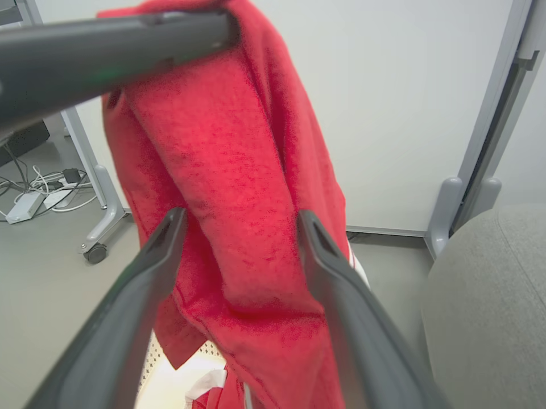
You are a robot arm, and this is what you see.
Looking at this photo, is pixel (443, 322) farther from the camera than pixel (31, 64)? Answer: yep
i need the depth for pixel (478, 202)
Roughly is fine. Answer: 68 centimeters
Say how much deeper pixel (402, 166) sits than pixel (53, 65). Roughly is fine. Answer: 61 centimeters
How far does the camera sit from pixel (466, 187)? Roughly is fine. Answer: 68 centimeters
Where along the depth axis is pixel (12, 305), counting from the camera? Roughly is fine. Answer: 67 centimeters
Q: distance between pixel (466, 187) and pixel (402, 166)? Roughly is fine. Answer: 16 centimeters
